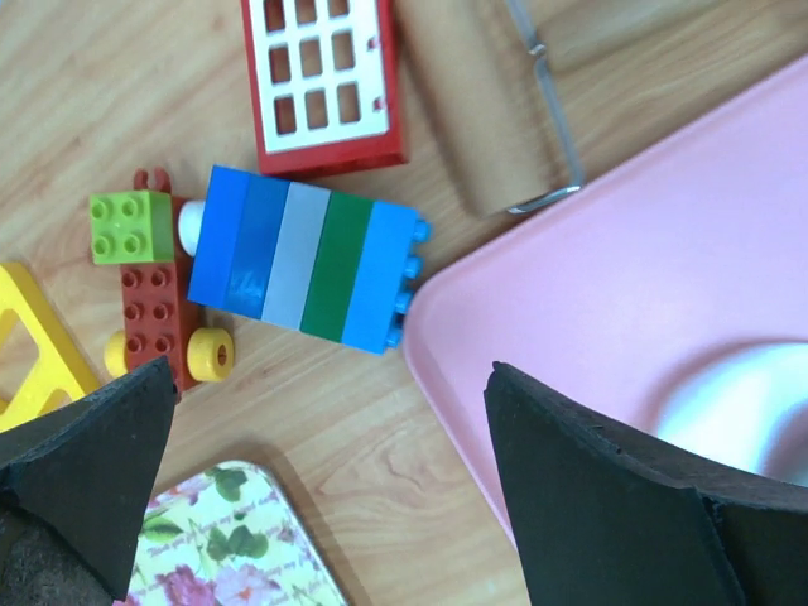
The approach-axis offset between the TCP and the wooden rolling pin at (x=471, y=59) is 13.4 centimetres.
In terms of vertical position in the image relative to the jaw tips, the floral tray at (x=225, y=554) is further down.
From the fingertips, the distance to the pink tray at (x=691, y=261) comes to 17.2 centimetres.
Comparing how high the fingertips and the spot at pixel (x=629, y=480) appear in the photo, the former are higher.
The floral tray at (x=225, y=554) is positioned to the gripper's left.
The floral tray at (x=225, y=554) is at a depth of 29.6 centimetres.
